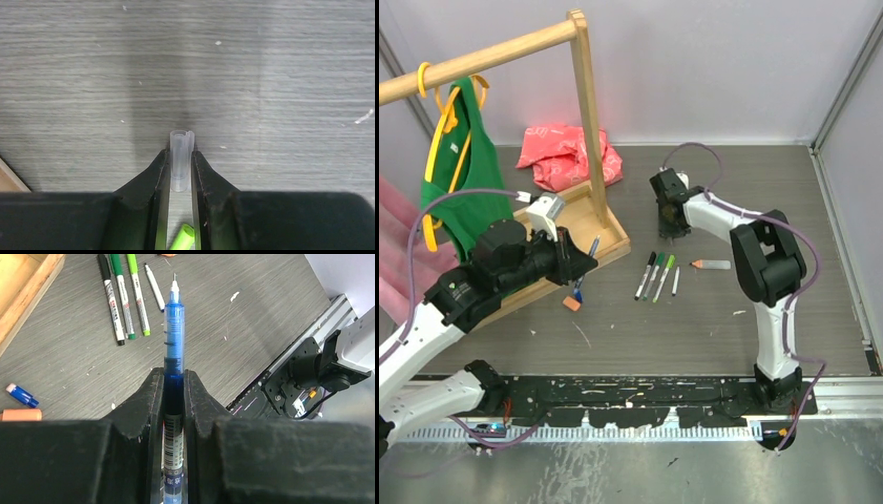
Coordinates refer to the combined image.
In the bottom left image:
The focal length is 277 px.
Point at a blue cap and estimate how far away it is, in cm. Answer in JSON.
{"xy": [22, 395], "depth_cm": 32.6}
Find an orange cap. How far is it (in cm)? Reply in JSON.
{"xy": [19, 414], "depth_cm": 31.6}
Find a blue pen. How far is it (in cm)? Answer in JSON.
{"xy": [173, 321], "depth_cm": 12.4}
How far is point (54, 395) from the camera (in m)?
0.353
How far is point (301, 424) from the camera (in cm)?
3.5
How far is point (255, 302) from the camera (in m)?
0.560
